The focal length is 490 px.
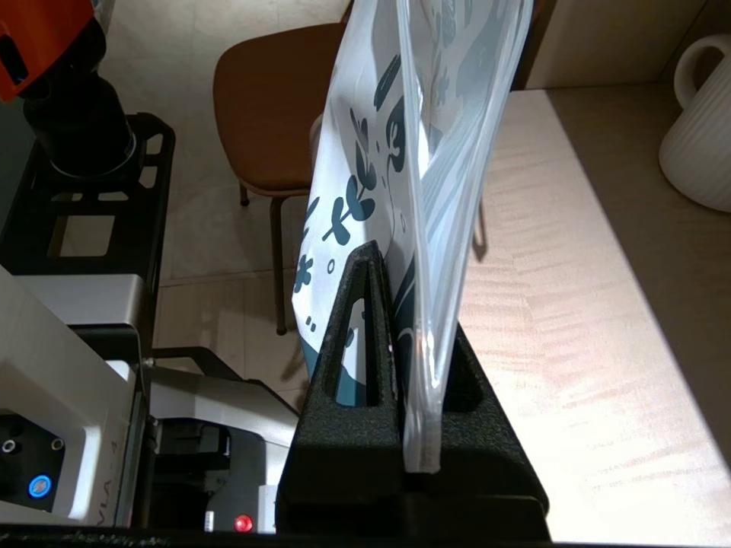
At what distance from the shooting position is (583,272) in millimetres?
350

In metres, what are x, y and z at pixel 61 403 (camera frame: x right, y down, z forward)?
(-0.192, 0.082, 0.299)

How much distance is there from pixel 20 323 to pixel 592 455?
32.3 cm

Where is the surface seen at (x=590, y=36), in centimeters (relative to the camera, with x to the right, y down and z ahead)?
(18.7, -19.8, 41.3)

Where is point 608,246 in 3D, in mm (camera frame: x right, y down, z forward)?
(176, -20, 362)

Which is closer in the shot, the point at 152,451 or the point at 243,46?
the point at 152,451

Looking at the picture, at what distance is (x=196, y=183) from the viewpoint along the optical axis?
146.0 cm

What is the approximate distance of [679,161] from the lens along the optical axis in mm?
380

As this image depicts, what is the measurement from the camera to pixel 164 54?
71.14 inches

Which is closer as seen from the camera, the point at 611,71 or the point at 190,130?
the point at 611,71

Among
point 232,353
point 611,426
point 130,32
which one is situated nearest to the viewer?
point 611,426

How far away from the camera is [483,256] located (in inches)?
13.94

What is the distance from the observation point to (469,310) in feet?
1.082

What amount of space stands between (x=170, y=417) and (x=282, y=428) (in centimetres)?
19.0

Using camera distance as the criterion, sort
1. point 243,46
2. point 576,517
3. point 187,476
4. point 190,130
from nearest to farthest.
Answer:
point 576,517 → point 187,476 → point 243,46 → point 190,130

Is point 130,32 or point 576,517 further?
point 130,32

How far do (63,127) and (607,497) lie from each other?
527 mm

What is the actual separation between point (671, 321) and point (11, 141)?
131.4cm

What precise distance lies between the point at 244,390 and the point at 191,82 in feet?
4.314

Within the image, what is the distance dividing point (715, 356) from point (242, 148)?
0.720 m

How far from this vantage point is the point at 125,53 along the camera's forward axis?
1.812 metres

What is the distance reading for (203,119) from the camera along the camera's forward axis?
1.612 metres

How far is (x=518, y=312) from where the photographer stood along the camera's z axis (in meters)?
0.331
